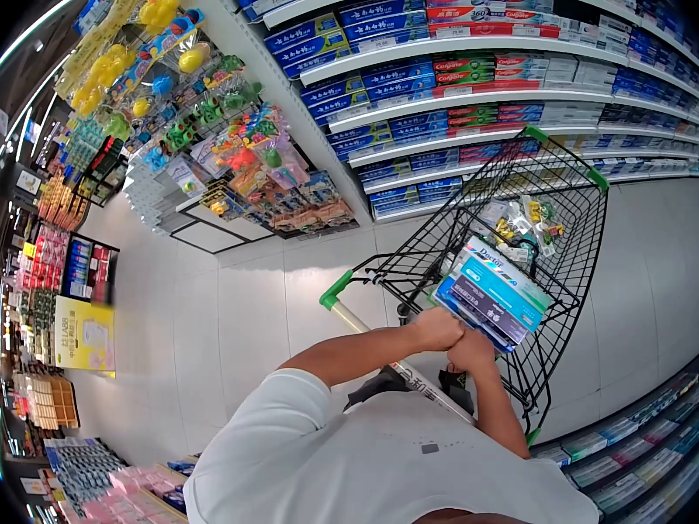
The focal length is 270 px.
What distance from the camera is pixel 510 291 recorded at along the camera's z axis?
0.481 meters

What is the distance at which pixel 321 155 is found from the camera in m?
0.951

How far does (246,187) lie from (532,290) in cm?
91.8

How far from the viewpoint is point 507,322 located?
1.505 feet

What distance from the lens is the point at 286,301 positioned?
62.93 inches

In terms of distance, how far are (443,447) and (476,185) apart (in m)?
1.047

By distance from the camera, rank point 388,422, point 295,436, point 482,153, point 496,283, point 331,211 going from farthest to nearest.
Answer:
1. point 331,211
2. point 482,153
3. point 496,283
4. point 388,422
5. point 295,436

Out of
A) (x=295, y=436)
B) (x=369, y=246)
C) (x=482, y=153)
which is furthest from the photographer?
(x=369, y=246)

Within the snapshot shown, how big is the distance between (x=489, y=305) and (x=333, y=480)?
448 millimetres

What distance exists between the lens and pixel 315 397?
0.267 meters

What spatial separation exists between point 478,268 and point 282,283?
1.326m

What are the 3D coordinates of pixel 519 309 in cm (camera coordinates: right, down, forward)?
(34.7, 9.5, 46.2)

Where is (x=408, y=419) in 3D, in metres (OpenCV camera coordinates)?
(0.078, 0.211, 0.310)

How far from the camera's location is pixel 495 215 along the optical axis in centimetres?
87.5

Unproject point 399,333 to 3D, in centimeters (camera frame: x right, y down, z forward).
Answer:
(8.8, 12.7, 46.2)

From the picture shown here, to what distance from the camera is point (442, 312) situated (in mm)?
476

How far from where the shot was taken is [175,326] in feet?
5.962

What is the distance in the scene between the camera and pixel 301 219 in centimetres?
129.3

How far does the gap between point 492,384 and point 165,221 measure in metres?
1.663

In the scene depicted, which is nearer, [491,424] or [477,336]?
[491,424]

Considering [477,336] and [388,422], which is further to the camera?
[477,336]

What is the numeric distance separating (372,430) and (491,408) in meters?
0.220
